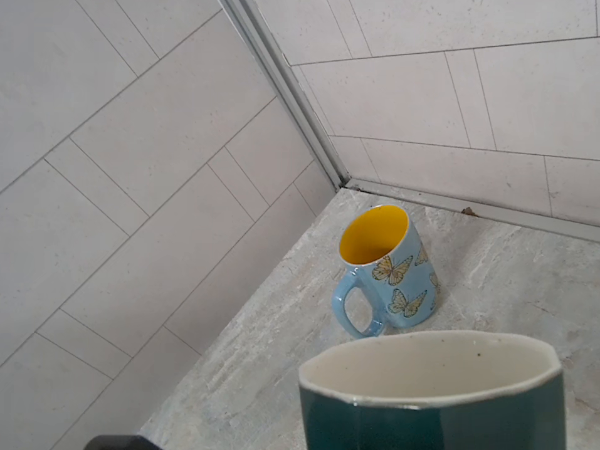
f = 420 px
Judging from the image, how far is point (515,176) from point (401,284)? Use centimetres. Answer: The distance of point (515,176) from point (401,284) is about 21.3cm.
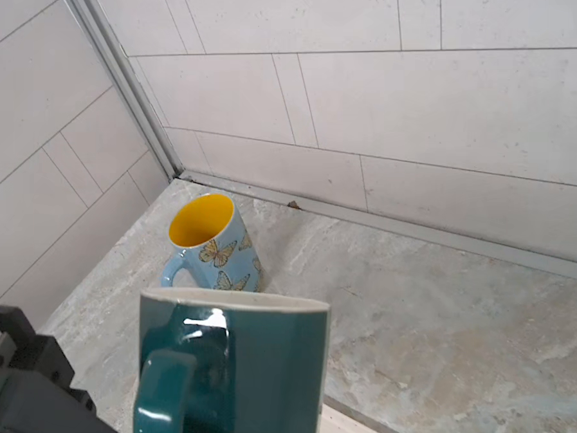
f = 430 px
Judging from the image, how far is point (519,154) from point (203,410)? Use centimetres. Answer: The distance of point (519,154) from point (203,410) is about 42.1cm.
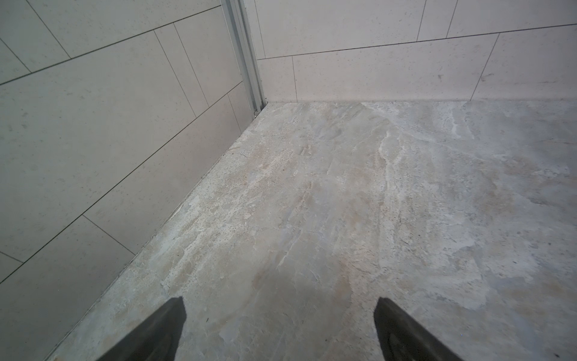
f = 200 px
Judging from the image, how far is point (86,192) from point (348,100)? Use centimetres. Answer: The distance of point (86,192) from point (348,100) is about 44.9cm.
